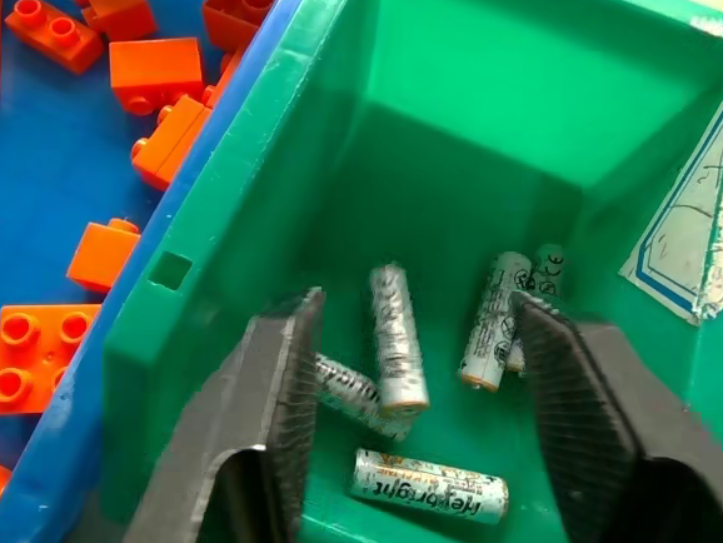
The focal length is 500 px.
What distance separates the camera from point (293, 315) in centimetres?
8.3

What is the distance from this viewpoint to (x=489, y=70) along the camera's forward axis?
0.581 feet

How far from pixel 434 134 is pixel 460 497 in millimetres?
140

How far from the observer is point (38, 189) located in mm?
180

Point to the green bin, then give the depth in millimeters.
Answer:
(487,135), 206 millimeters

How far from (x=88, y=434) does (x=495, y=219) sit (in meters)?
0.16

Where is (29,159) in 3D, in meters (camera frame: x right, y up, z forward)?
(-0.126, 0.042, 0.183)

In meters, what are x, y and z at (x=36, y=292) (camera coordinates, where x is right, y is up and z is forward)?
(-0.112, -0.007, 0.167)

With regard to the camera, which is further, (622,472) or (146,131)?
(146,131)

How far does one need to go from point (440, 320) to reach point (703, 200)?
9.0cm

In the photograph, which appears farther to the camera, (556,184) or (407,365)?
(556,184)

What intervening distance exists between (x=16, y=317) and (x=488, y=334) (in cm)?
15.0

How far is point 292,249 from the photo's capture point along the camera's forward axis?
0.578ft

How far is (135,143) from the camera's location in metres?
0.19

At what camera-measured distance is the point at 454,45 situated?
0.17m

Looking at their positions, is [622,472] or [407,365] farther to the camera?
[407,365]

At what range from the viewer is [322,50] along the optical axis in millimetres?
127

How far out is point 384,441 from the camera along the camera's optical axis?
166mm
